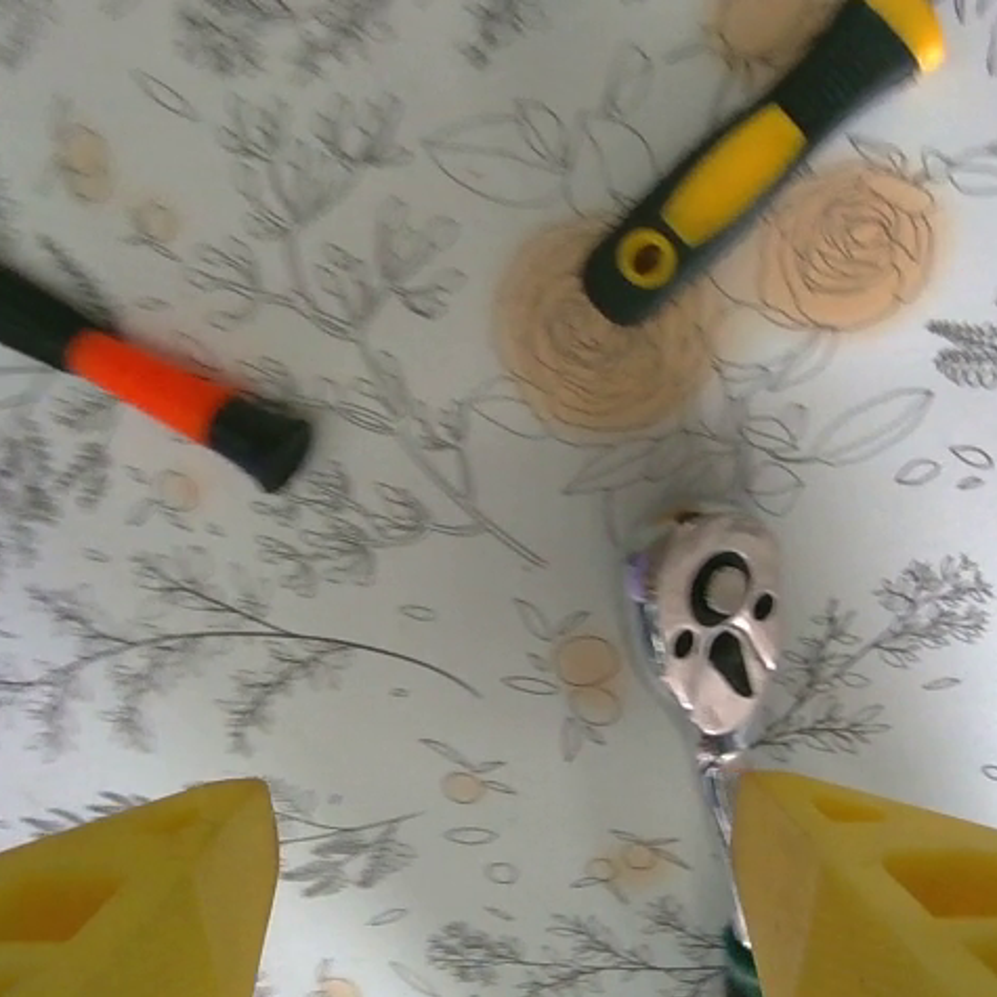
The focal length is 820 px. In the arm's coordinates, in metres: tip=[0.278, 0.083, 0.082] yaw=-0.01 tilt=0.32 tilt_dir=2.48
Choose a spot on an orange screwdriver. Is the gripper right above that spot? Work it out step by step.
Orange screwdriver: pixel (91, 362)
Going straight down, the gripper lands at: (592, 599)
Gap right in the image ~ -0.096 m
Gap up in the image ~ 0.047 m
Image right, in the arm's axes = (cos(yaw), sin(yaw)) = (cos(-0.01), sin(-0.01)) = (1.000, -0.010)
Image up, in the arm's axes = (-sin(yaw), cos(yaw)) = (0.010, 1.000)
Move = gap right * image right + gap up * image up = -0.096 * (1.000, -0.010) + 0.047 * (0.010, 1.000) = (-0.096, 0.048) m
Goal = tip + move = (0.278, 0.083) + (-0.096, 0.048) = (0.182, 0.131) m
Length of the move = sqrt((-0.096)**2 + 0.048**2) = 0.107 m
Lined up (within 0.02 m)? 0.107 >= 0.02, so no
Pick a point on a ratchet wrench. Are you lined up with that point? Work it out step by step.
Ratchet wrench: pixel (725, 620)
Going straight down, the gripper lands at: (592, 599)
Gap right in the image ~ 0.025 m
Gap up in the image ~ 0.004 m
Image right, in the arm's axes = (cos(yaw), sin(yaw)) = (cos(-0.01), sin(-0.01)) = (1.000, -0.010)
Image up, in the arm's axes = (-sin(yaw), cos(yaw)) = (0.010, 1.000)
Move = gap right * image right + gap up * image up = 0.025 * (1.000, -0.010) + 0.004 * (0.010, 1.000) = (0.025, 0.004) m
Goal = tip + move = (0.278, 0.083) + (0.025, 0.004) = (0.303, 0.087) m
Length of the move = sqrt(0.025**2 + 0.004**2) = 0.025 m
Lined up (within 0.02 m)? 0.025 >= 0.02, so no
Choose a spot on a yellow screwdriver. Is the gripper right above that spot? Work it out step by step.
Yellow screwdriver: pixel (762, 147)
Going straight down, the gripper lands at: (592, 599)
Gap right in the image ~ 0.026 m
Gap up in the image ~ 0.078 m
Image right, in the arm's axes = (cos(yaw), sin(yaw)) = (cos(-0.01), sin(-0.01)) = (1.000, -0.010)
Image up, in the arm's axes = (-sin(yaw), cos(yaw)) = (0.010, 1.000)
Move = gap right * image right + gap up * image up = 0.026 * (1.000, -0.010) + 0.078 * (0.010, 1.000) = (0.027, 0.078) m
Goal = tip + move = (0.278, 0.083) + (0.027, 0.078) = (0.305, 0.161) m
Length of the move = sqrt(0.027**2 + 0.078**2) = 0.083 m
Lined up (within 0.02 m)? 0.083 >= 0.02, so no
